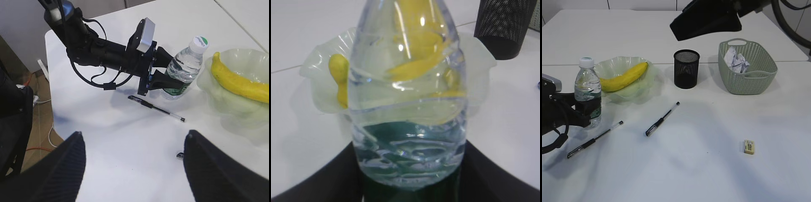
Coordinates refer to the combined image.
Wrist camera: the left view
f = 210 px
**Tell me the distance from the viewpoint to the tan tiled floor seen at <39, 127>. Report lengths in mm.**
It's 1369 mm away.

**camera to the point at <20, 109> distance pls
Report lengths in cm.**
51.5 cm.

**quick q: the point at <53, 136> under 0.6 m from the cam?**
no

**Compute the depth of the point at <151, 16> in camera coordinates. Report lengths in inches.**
That's 28.9 in.

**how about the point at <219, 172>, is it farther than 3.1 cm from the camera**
yes

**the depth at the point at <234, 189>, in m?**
It's about 0.065 m away.

